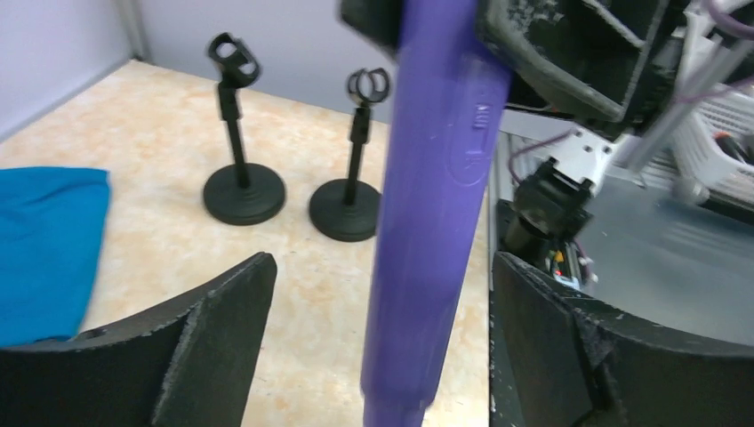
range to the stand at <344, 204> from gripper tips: 0.40m
